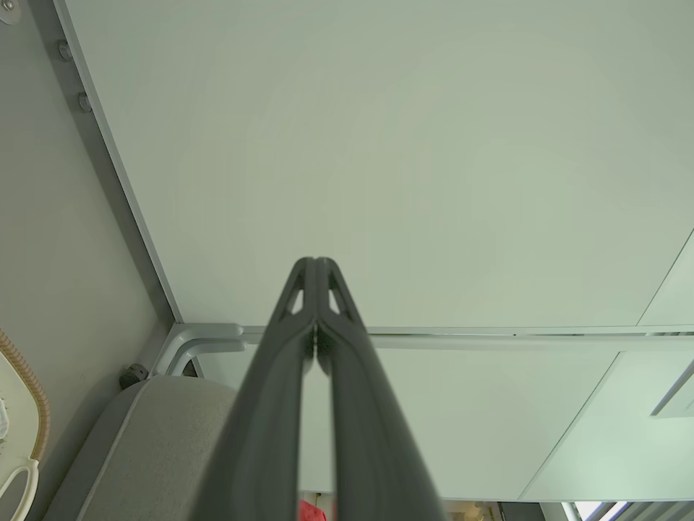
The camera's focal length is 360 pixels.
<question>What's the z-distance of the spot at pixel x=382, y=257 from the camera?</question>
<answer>30.5 inches</answer>
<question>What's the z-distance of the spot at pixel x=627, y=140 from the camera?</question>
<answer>24.2 inches</answer>
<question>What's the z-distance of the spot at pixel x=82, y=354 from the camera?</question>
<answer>24.7 inches</answer>
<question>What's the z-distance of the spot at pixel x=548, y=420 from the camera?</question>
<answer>44.4 inches</answer>
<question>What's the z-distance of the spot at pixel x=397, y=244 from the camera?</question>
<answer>29.7 inches</answer>
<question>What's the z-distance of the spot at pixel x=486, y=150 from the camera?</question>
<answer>24.7 inches</answer>
